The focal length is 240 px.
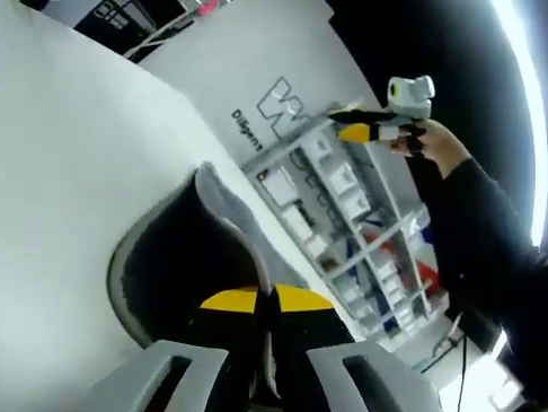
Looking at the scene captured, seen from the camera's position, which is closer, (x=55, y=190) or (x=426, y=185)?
(x=55, y=190)

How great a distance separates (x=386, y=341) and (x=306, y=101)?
4.46m

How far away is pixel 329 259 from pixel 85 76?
3.40m

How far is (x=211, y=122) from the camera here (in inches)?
96.75

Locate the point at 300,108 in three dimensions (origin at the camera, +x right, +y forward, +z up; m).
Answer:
(0.315, 2.593, 1.108)

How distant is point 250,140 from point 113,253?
8.645 feet

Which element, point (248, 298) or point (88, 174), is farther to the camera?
point (88, 174)

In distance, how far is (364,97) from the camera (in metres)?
2.64

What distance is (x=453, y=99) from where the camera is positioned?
1.77 meters

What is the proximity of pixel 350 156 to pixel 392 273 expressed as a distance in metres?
1.71

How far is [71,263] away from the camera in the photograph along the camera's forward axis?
0.08 metres

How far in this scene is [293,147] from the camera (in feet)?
6.87

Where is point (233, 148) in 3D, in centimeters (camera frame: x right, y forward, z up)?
(-45.0, 262.0, 64.4)

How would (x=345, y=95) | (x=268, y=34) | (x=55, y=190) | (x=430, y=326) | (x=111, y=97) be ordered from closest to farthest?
(x=55, y=190) → (x=111, y=97) → (x=268, y=34) → (x=345, y=95) → (x=430, y=326)

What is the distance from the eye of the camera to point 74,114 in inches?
5.00

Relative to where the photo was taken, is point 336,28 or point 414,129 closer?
point 414,129

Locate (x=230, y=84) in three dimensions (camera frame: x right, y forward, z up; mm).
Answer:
(-466, 2333, 1314)

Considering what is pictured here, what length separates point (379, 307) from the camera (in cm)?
381.9

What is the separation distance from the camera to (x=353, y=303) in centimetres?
317.9

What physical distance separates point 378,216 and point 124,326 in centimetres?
346.3

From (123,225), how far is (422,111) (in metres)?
0.43

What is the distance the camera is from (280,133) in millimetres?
2659

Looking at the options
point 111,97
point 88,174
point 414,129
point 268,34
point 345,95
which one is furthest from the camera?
point 345,95
